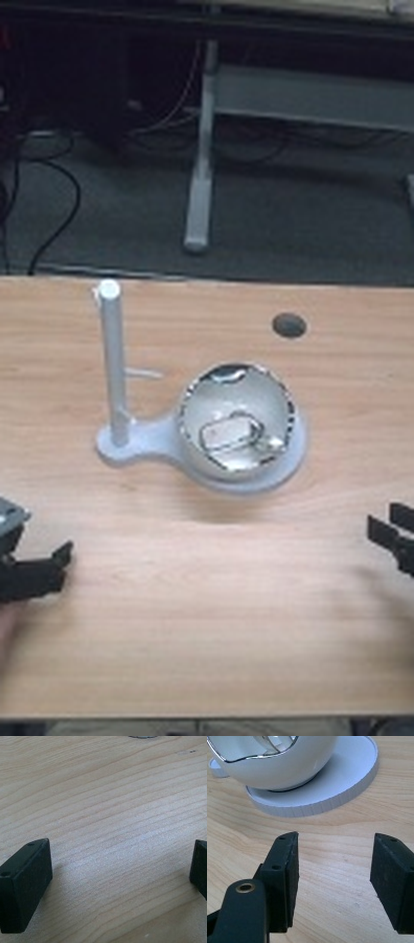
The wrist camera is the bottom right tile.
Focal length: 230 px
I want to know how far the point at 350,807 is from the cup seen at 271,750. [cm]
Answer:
About 9 cm
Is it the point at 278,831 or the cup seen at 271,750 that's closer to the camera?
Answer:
The cup seen at 271,750
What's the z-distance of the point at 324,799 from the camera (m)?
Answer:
About 0.23 m
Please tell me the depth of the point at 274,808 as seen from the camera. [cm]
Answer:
About 25 cm
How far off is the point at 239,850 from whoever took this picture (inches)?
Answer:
About 9 in
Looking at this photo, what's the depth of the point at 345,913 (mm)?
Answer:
About 163 mm
